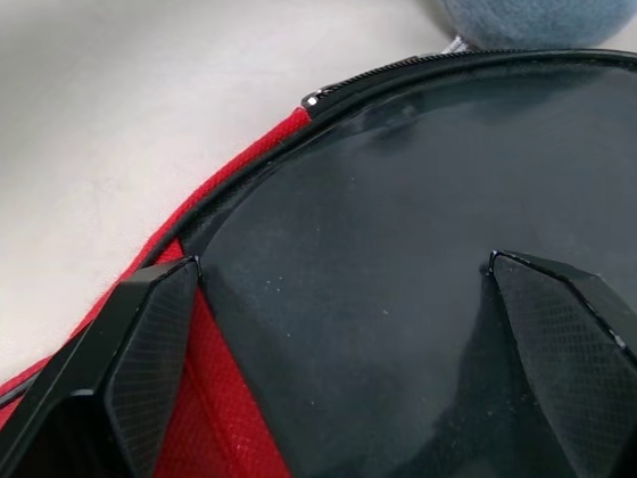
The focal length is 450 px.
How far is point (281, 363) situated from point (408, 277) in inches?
1.39

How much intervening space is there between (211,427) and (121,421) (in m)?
0.028

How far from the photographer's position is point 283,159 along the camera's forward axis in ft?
0.374

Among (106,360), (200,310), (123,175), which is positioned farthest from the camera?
(123,175)

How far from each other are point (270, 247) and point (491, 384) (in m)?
0.057

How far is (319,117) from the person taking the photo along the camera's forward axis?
0.116m

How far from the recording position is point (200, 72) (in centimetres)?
16.3

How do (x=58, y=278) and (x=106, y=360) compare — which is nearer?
(x=106, y=360)

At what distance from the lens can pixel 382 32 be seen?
16.7 centimetres

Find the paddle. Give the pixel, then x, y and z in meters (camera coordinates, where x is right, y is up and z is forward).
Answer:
[416, 242], at (0.023, -0.001, 0.109)

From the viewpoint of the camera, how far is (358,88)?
11.9 cm

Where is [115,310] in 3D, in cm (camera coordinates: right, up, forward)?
(-3.2, -1.1, 7.0)

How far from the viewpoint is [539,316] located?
3.35 inches

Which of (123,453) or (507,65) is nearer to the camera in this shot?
(123,453)

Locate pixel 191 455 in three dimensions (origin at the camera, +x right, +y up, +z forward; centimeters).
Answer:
(-2.4, -4.0, 8.2)

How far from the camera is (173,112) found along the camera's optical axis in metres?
0.153

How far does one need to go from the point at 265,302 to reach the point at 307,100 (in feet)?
0.178

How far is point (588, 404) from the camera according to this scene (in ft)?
0.236
